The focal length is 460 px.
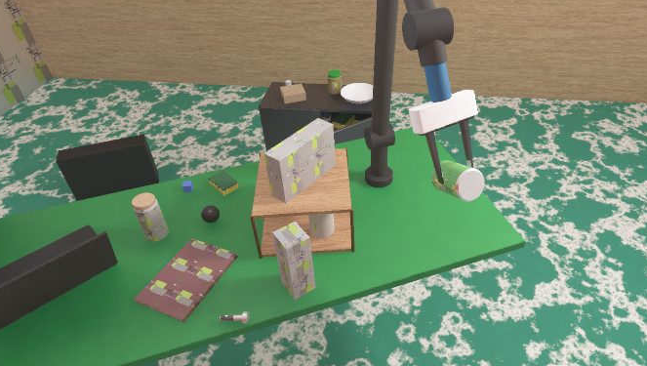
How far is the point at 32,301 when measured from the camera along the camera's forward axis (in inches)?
49.72

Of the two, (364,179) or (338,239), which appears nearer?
(338,239)

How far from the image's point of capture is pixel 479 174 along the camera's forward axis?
984mm

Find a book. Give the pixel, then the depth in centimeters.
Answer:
(186, 279), 132.9 centimeters

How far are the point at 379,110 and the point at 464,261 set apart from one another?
1.683ft

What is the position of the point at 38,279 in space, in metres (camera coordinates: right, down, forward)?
(-0.701, 0.238, 1.202)

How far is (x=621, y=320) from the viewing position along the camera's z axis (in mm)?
2117

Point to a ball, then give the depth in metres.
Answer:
(210,214), 1.481 metres

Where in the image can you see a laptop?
[40,278]

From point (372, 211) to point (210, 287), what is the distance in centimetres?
54.7

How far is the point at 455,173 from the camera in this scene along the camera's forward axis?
99.2cm

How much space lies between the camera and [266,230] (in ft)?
4.78

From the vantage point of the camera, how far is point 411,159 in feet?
5.60

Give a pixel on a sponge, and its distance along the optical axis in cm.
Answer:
(223, 183), 162.8 cm

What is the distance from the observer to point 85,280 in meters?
1.36

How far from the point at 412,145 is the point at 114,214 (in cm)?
107.4

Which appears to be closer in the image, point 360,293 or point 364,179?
point 360,293

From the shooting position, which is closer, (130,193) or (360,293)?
(360,293)

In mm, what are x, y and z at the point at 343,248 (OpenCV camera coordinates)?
(62, 194, 1378)

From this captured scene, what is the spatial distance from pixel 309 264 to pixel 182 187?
0.64 metres

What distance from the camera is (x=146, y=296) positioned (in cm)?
129.5
